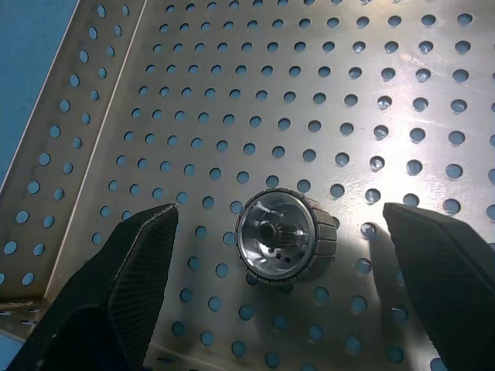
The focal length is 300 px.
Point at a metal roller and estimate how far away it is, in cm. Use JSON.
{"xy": [284, 239], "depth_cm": 10.8}
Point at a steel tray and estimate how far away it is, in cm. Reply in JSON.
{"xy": [432, 116], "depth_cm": 13.0}
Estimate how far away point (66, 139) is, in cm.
15.9
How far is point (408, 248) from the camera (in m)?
0.088
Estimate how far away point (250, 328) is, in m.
0.129
